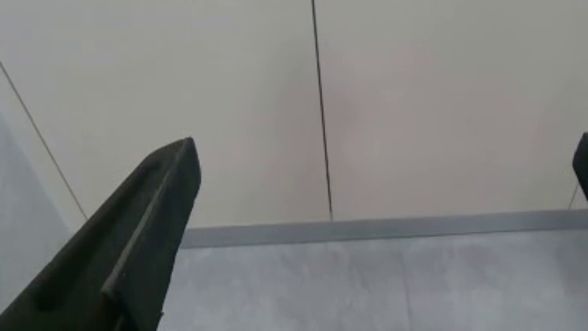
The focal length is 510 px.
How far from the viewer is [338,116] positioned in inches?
27.39

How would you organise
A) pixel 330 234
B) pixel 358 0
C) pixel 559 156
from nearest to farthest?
pixel 358 0, pixel 559 156, pixel 330 234

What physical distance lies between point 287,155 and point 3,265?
404 mm

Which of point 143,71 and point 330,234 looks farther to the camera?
point 330,234

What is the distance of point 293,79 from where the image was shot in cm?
65.8

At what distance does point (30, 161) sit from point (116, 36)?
0.27 metres

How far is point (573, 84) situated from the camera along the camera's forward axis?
64.2 cm

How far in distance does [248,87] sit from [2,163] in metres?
0.35

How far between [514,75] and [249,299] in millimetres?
557

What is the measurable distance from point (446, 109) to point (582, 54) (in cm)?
18.8

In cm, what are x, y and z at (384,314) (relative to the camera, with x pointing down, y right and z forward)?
(24.9, 15.1, 81.7)

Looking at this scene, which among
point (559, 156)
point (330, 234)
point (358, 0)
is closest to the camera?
point (358, 0)

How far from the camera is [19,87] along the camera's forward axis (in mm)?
687

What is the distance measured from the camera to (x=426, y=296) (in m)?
0.83

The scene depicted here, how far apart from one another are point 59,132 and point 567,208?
803 millimetres

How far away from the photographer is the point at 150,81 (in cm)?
66.9

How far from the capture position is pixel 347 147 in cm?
73.2

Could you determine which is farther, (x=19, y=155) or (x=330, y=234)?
(x=330, y=234)

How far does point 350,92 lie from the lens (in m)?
0.67

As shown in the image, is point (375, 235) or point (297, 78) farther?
point (375, 235)

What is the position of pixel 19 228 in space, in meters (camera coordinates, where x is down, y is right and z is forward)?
(0.088, -0.381, 0.741)

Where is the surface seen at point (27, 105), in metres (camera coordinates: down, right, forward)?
(-0.078, -0.351, 0.705)

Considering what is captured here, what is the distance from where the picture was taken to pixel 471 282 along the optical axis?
83.9cm
